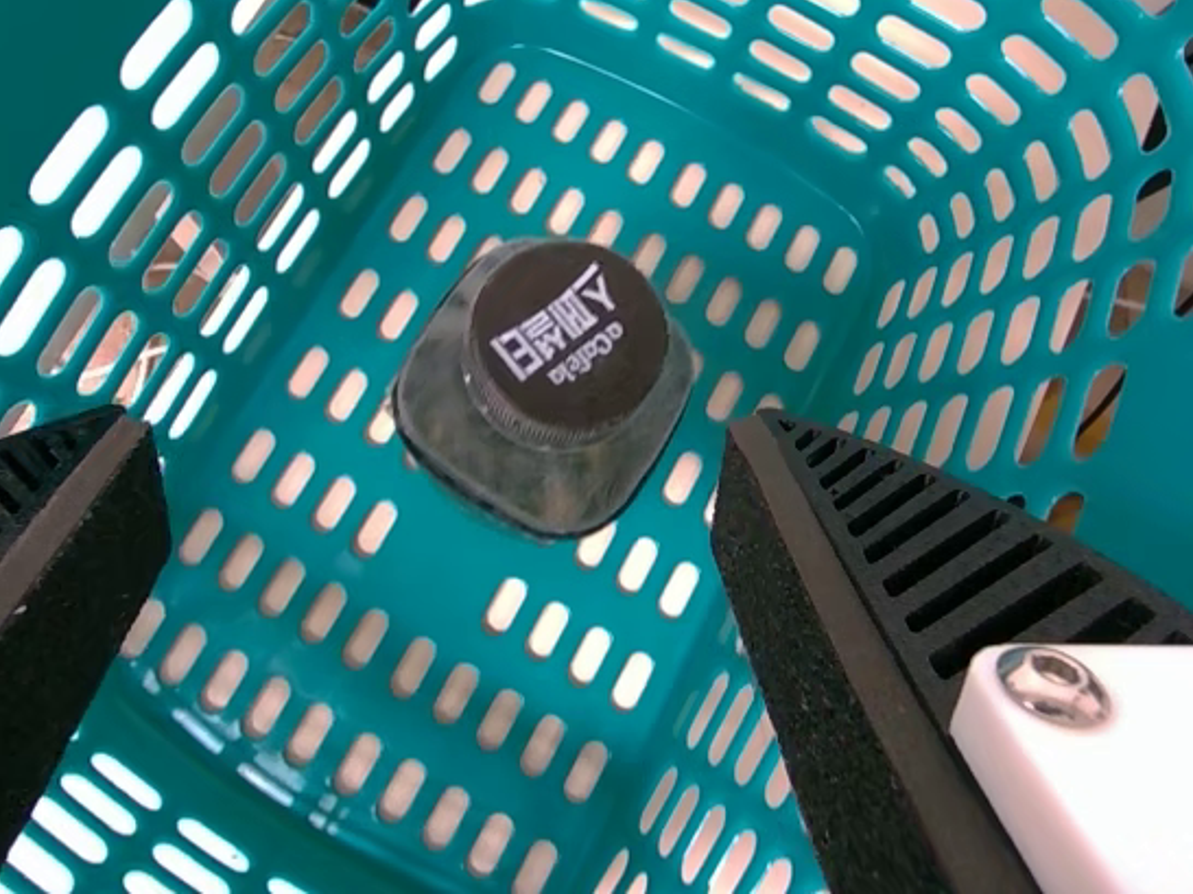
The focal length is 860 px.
Q: Is the black cap near (569,324) on the right-hand or left-hand side of the teal basket near (164,123) in this picture?
A: Right
Q: Toward the teal basket near (164,123), does the black cap near (569,324) need to move up or down in the image?
A: Up
Q: Does the black cap near (569,324) measure narrower than 6 centimetres? (Y/N)
A: Y
